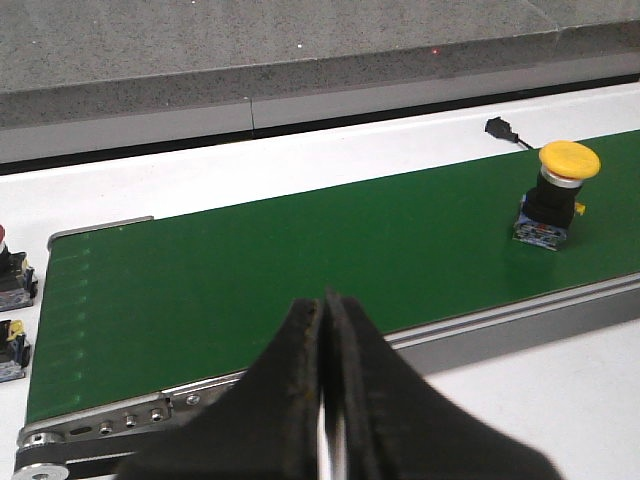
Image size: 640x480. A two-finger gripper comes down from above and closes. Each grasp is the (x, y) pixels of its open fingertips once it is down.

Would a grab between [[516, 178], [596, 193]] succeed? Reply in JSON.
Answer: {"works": true}

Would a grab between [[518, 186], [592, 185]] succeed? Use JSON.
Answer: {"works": true}

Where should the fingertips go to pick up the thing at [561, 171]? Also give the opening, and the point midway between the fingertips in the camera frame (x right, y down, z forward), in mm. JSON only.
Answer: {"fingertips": [[512, 177], [599, 206]], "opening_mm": 61, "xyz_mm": [169, -19, 358]}

